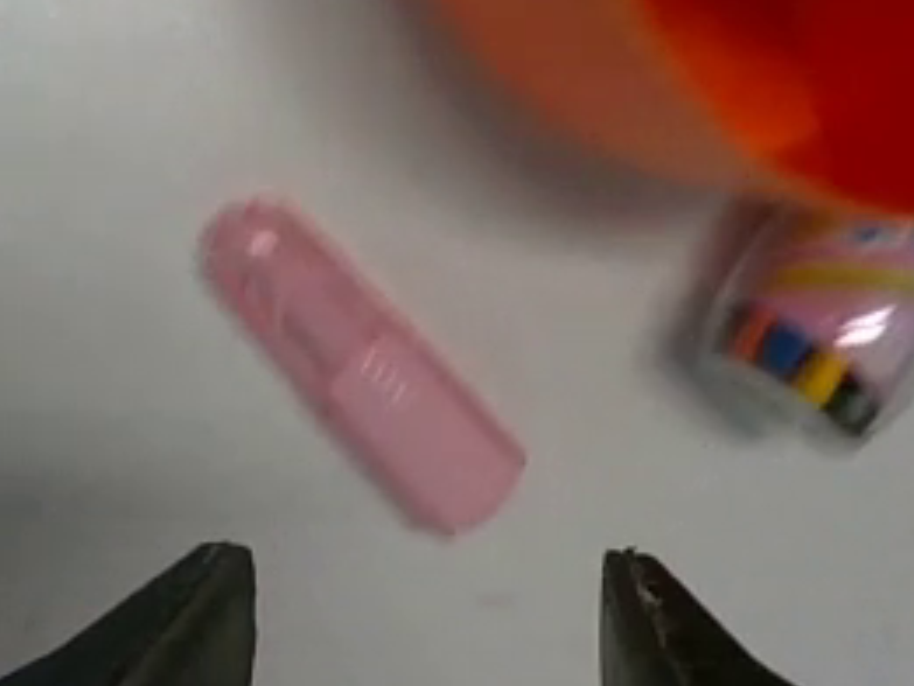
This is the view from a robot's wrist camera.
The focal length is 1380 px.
Q1. What depth does the camera see the translucent pink eraser at? Use a full sentence.
A1. The distance between the camera and the translucent pink eraser comes out to 11 inches.

Q2. How wide should I open the fingers to get around the translucent pink eraser? Use a full sentence.
A2. The physical width of the translucent pink eraser comes out to 1 inch.

Q3. Can you estimate how long the translucent pink eraser is? Use a full sentence.
A3. Taking its longest dimension, the translucent pink eraser measures about 3 inches.

